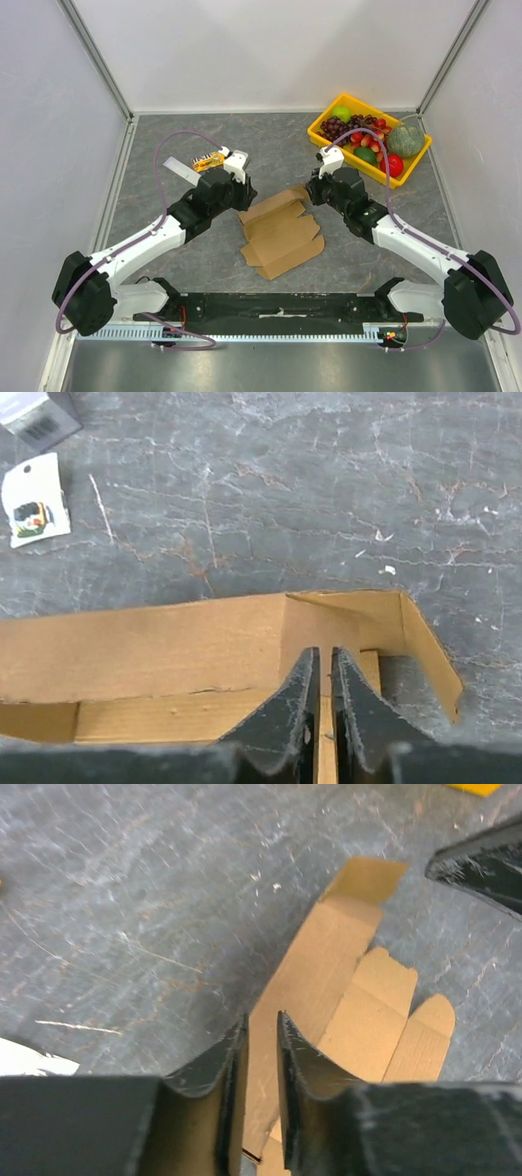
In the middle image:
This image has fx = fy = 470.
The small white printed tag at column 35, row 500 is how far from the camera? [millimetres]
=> 367 mm.
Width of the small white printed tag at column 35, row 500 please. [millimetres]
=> 50 mm.
